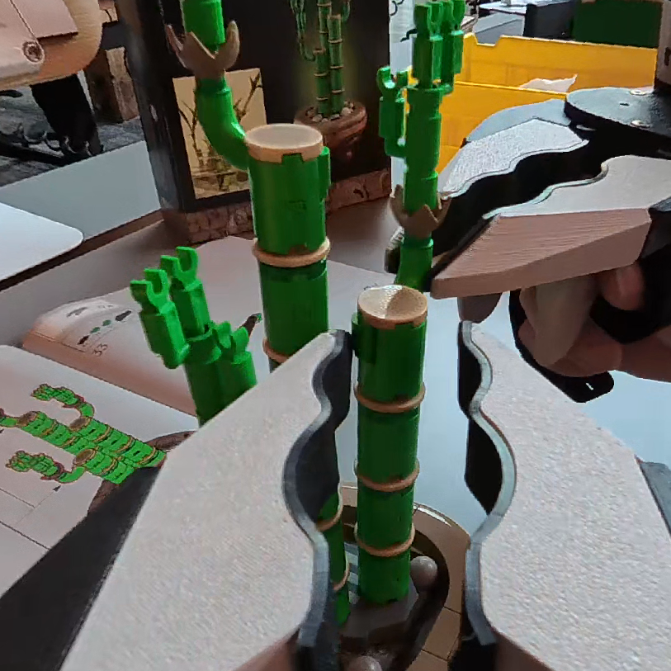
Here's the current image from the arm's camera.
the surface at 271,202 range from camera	14.2 cm
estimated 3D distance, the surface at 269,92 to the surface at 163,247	14.2 cm
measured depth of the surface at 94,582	7.9 cm
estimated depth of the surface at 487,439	9.8 cm
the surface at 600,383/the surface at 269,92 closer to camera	the surface at 600,383
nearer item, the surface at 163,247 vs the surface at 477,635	the surface at 477,635
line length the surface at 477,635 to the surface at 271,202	9.9 cm
